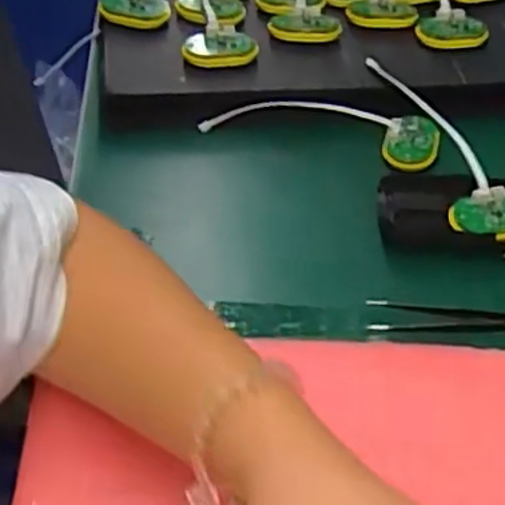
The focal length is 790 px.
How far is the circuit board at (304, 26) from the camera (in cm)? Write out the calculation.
Edges: (267, 27), (342, 30)
Actual span ≈ 5.7 cm
Span in the image = √((342 − 267)² + (30 − 27)²) = 75 px
Depth = focal length × actual span / span in the image = 790 × 5.7 / 75 = 60.0 cm
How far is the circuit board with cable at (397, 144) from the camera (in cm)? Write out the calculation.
Edges: (204, 120), (433, 163)
Actual span ≈ 16.7 cm
Span in the image = √((433 − 204)² + (163 − 120)²) = 233 px
Depth = focal length × actual span / span in the image = 790 × 16.7 / 233 = 56.6 cm
